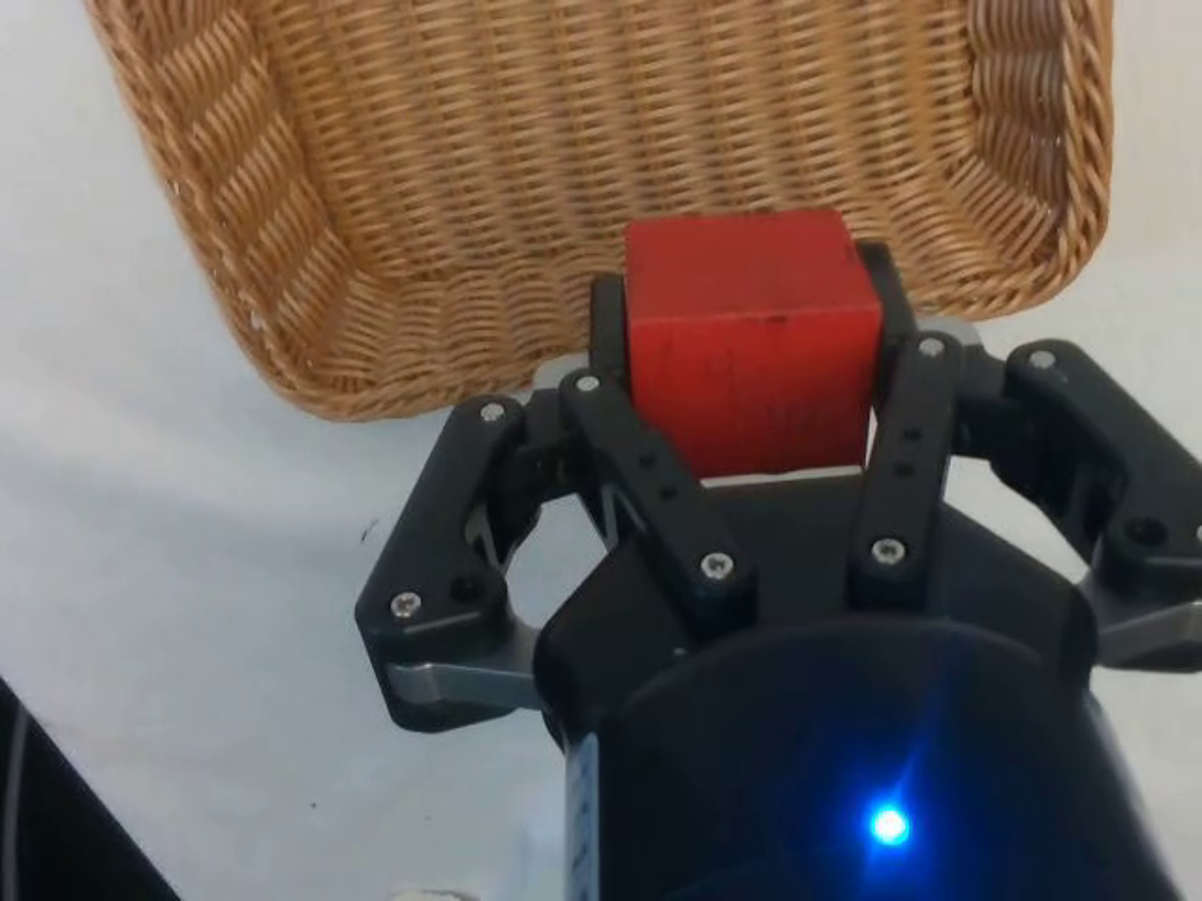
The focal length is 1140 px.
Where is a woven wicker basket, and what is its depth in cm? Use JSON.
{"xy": [406, 179], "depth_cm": 42.9}
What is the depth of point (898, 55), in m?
0.395
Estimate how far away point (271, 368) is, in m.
0.417
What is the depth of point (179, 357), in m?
0.492
